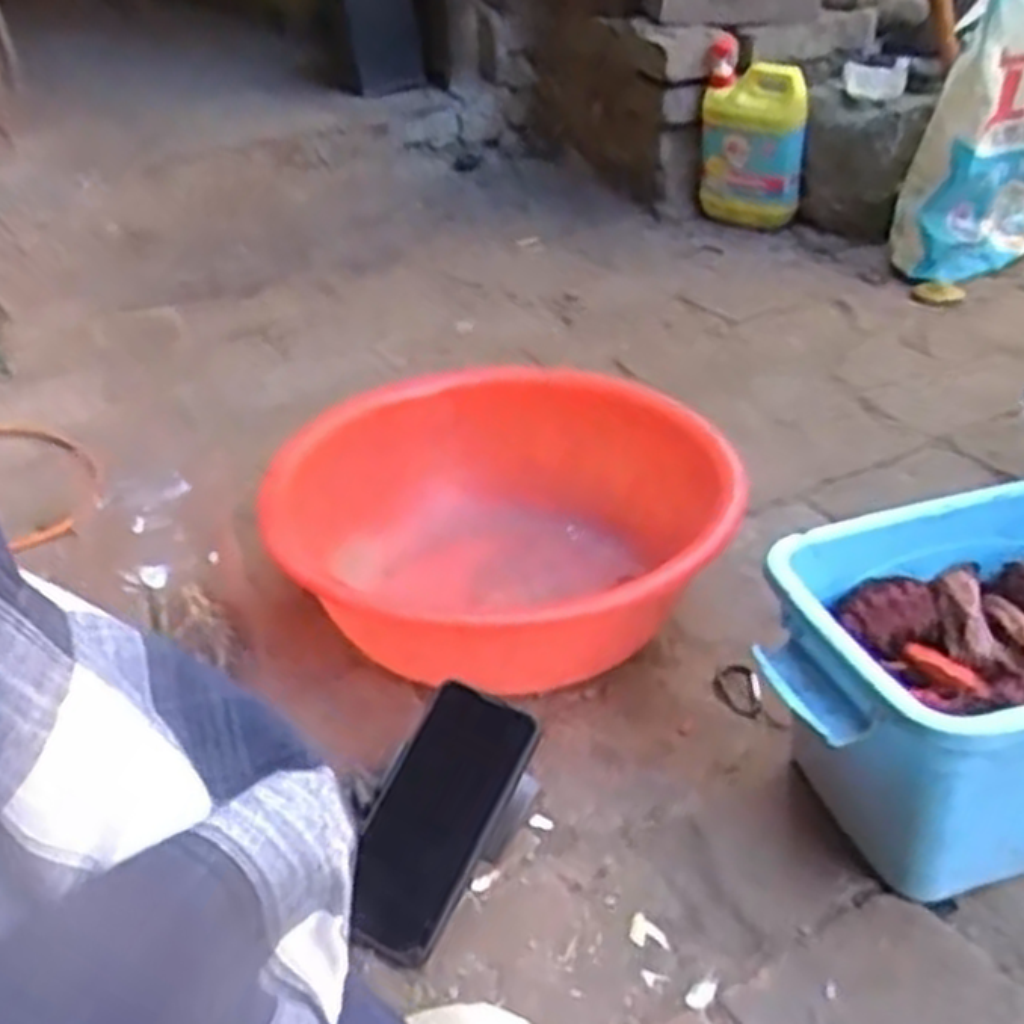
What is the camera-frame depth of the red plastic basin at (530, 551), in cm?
93.8
